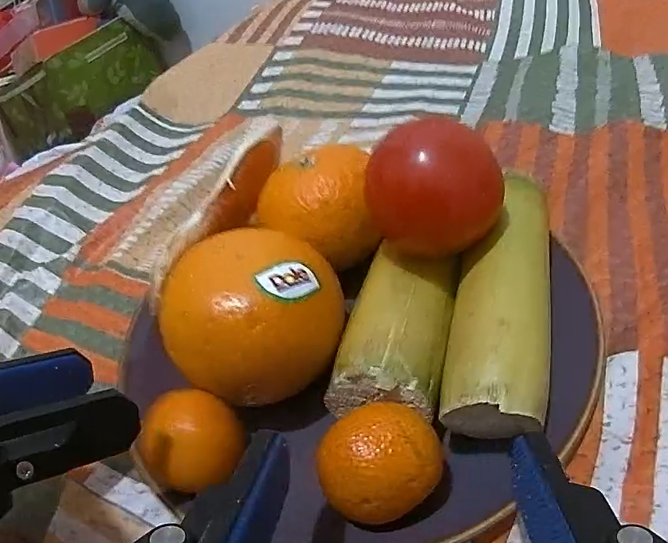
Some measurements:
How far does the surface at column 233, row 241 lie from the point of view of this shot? 6.9 inches
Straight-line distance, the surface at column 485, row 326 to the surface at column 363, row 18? 17.0 inches
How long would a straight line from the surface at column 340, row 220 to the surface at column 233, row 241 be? 1.8 inches
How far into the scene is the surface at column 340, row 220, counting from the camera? 7.8 inches
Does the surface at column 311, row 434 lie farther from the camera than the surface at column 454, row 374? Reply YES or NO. YES
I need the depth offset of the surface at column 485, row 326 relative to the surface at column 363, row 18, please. -12.8 inches
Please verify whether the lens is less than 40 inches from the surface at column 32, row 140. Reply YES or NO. NO
